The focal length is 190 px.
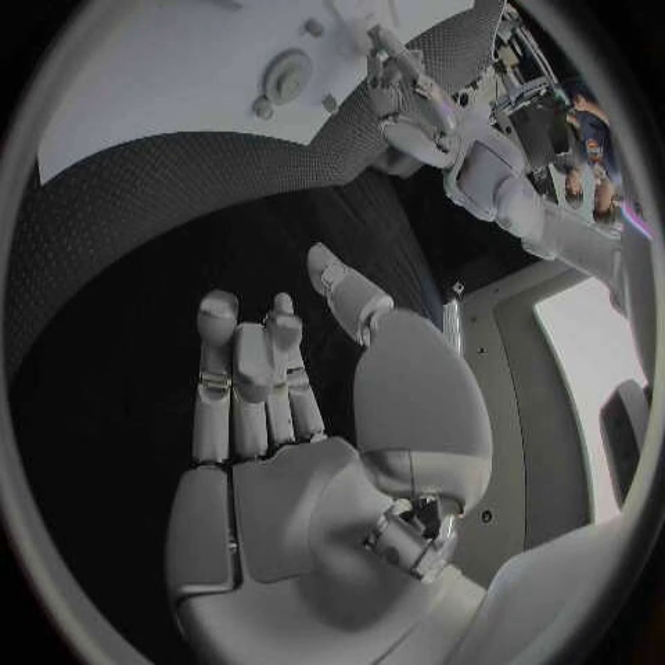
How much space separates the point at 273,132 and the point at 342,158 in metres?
0.322

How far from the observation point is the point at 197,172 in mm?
173

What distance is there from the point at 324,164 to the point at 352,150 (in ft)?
0.337

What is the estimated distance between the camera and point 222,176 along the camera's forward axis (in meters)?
0.218

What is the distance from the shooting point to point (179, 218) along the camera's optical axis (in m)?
0.211

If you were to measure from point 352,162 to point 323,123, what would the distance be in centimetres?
32.1

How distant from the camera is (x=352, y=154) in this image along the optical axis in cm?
46.4

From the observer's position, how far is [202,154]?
0.517ft

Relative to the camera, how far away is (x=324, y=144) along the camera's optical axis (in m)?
0.336

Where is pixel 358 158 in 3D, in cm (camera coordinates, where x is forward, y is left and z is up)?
(52.0, -10.4, 46.4)

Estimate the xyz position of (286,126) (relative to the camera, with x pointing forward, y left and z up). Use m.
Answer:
(0.214, 0.062, 0.249)

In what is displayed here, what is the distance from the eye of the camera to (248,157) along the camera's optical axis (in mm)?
225

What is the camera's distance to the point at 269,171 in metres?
0.296

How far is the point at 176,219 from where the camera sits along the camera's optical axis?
20.7cm

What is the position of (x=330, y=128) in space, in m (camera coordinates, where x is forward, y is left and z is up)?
(0.289, -0.007, 0.325)

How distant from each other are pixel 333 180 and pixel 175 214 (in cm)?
53.1
